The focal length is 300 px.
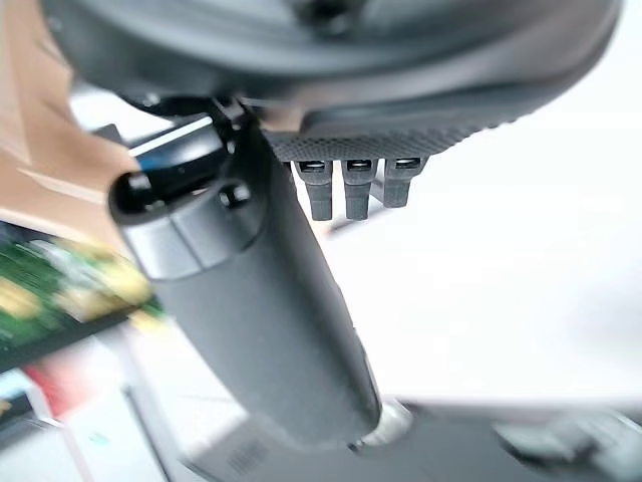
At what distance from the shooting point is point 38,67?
0.24 metres

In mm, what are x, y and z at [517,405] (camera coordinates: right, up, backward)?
(408, -322, -627)

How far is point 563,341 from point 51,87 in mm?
773

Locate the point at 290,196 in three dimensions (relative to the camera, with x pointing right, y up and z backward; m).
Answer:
(-0.006, 0.011, -0.062)

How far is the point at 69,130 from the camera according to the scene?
28.1 centimetres

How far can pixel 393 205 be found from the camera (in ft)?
0.50

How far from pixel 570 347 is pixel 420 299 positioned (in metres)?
0.27

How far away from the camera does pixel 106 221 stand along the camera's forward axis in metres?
0.29

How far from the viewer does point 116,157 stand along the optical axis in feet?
1.07

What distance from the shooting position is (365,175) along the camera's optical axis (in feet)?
0.39

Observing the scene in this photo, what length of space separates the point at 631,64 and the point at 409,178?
480 mm

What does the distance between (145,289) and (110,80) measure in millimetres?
299

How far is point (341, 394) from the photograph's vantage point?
0.08 m

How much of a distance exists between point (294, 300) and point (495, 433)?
30.30 inches

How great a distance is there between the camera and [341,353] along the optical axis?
7.2 centimetres

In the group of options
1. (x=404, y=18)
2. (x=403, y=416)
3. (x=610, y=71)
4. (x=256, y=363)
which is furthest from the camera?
(x=403, y=416)

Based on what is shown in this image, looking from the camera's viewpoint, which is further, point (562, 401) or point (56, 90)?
point (562, 401)

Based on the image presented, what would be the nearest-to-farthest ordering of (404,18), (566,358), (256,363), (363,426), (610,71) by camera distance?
(404,18)
(256,363)
(363,426)
(610,71)
(566,358)

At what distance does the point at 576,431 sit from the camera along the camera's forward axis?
53.8cm

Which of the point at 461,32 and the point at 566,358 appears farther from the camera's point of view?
the point at 566,358

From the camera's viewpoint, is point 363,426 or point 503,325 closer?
point 363,426

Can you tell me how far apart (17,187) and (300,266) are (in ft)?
1.03

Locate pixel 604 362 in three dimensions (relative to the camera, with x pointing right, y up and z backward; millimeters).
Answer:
(472, -186, -497)
